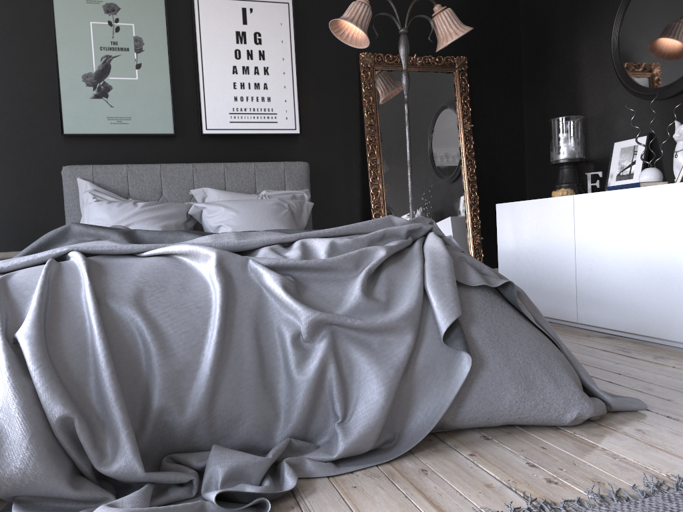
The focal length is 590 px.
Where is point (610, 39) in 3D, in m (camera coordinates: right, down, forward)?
(1.96, -1.67, 4.32)

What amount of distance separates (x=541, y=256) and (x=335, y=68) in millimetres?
2231

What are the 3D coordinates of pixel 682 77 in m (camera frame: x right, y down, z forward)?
(2.14, -1.20, 3.71)

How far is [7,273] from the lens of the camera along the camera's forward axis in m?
2.10

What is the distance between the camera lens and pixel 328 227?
4.88 meters

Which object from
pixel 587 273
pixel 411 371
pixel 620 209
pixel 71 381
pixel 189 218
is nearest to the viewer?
pixel 71 381

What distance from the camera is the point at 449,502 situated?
5.07ft

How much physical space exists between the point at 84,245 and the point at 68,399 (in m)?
0.86

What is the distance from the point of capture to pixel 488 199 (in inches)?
209

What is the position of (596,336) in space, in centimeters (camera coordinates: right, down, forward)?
(157, 42, 364)

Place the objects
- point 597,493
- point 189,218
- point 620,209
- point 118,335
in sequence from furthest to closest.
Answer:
point 189,218, point 620,209, point 118,335, point 597,493

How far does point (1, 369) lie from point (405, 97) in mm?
3410

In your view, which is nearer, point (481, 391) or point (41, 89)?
point (481, 391)

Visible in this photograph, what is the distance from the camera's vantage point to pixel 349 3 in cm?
486

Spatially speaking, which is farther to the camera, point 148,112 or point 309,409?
point 148,112

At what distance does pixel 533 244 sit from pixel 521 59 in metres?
2.04

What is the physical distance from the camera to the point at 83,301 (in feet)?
6.04

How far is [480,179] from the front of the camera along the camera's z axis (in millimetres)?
5276

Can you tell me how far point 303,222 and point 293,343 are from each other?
2447 mm

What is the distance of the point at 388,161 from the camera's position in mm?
4902

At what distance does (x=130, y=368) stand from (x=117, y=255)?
57 centimetres

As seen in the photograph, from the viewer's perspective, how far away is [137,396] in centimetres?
176
